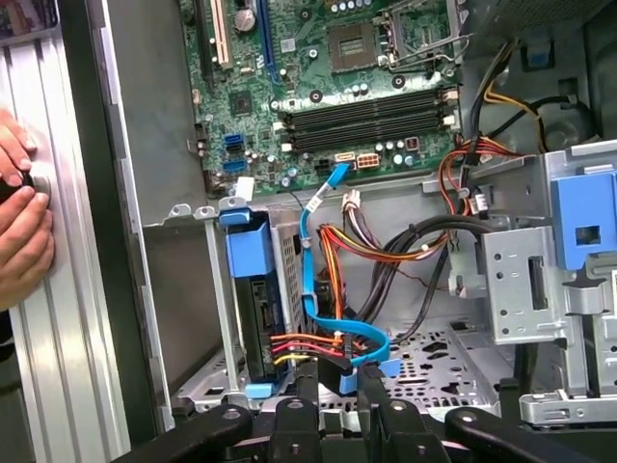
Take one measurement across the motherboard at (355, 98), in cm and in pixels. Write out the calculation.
Real size ≈ 24.4 cm
Opposite edges: (192, 98), (458, 98)
Apparent size = 458 − 192 = 266 px
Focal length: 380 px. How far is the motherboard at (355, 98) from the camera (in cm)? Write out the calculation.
Depth = focal length × real size / apparent size = 380 × 24.4 / 266 = 34.9 cm
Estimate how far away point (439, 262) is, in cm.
35.3
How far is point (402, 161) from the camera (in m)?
0.35
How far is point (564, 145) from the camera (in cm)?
32.8
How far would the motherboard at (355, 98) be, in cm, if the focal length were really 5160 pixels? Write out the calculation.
Depth = focal length × real size / apparent size = 5160 × 24.4 / 266 = 473.3 cm
